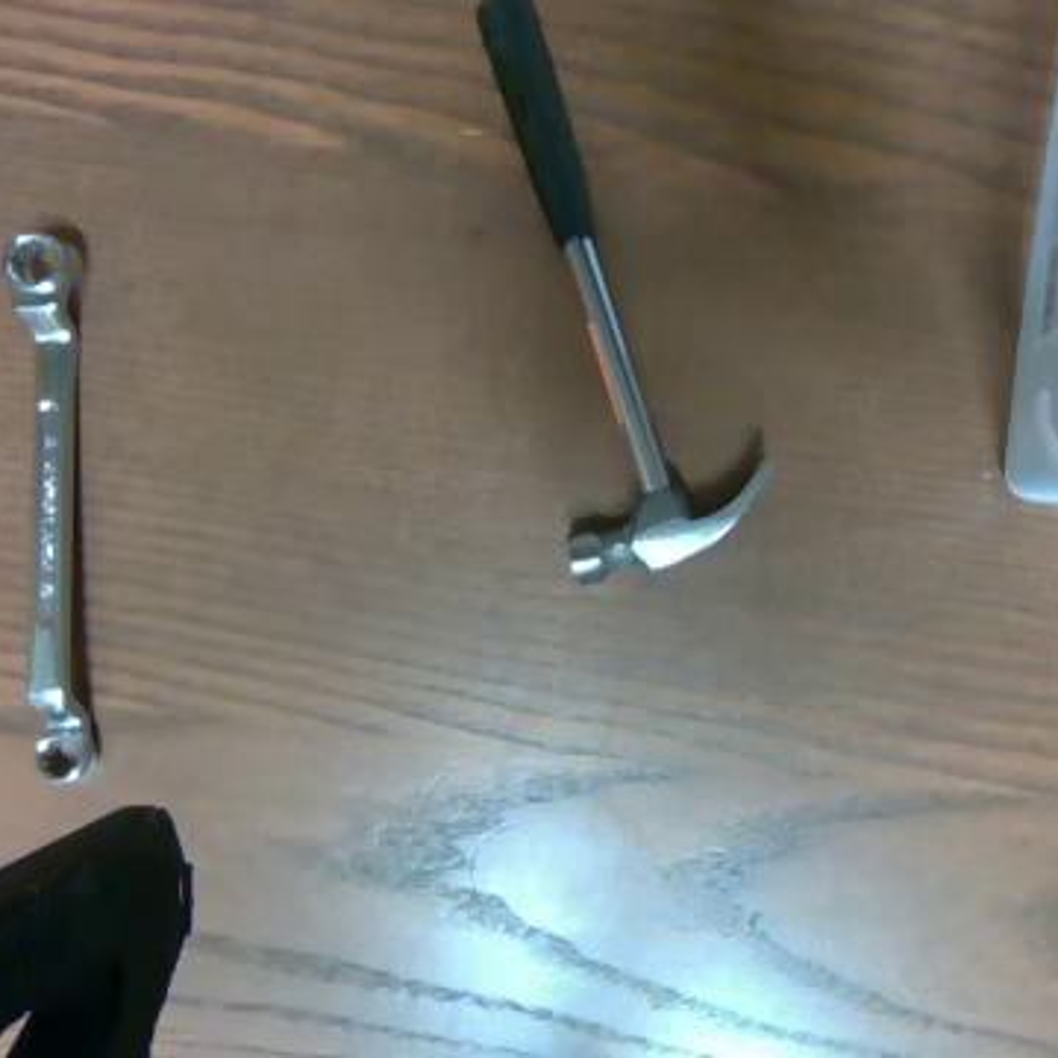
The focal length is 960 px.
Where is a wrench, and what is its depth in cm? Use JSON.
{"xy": [42, 263], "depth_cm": 29.3}
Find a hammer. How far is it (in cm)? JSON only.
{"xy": [662, 533], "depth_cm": 28.4}
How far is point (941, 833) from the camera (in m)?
0.294
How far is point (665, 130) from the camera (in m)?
0.300
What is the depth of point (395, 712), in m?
0.293
